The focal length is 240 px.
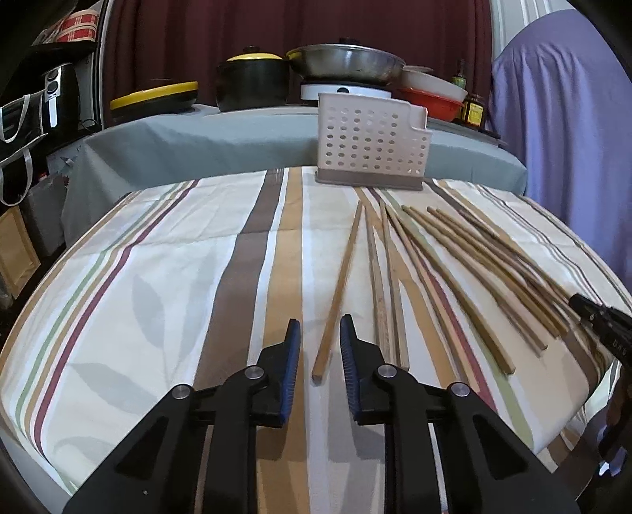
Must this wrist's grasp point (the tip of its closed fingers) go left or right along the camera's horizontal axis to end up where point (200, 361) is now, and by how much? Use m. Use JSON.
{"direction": "left", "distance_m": 0.070}

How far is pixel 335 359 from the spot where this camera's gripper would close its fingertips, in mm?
21

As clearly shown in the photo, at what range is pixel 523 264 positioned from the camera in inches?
8.50

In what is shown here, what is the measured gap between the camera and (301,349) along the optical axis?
13.6 cm

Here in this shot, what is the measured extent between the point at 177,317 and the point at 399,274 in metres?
0.174

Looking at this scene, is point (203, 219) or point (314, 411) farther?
point (203, 219)

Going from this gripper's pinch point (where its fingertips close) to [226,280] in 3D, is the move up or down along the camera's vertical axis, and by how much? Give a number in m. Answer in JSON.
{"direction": "up", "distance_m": 0.023}

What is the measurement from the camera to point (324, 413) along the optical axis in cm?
10.5

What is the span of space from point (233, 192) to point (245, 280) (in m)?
0.206

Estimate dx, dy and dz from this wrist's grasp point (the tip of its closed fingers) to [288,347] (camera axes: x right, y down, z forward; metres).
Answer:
(-0.012, -0.002, -0.036)

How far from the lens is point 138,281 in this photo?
17.0cm

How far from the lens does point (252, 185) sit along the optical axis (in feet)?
1.157

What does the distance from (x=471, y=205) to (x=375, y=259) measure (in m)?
0.275

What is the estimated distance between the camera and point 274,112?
1.570ft

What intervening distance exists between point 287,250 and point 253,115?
0.438 meters

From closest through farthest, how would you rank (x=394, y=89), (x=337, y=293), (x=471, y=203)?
1. (x=337, y=293)
2. (x=471, y=203)
3. (x=394, y=89)

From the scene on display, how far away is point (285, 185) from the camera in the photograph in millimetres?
353

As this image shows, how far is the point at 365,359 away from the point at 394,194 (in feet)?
1.033

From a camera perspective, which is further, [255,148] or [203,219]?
[255,148]

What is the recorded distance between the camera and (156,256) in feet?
0.648

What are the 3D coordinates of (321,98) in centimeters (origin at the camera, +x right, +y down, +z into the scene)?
(0.3, -24.0, 28.6)

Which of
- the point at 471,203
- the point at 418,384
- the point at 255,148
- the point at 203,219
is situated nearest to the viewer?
the point at 418,384

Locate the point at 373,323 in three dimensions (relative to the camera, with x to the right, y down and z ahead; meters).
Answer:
(0.035, 0.037, 0.152)

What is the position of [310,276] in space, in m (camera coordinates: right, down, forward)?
(-0.007, 0.008, 0.187)

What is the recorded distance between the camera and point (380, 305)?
0.538 feet

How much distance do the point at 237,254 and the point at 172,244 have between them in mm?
78
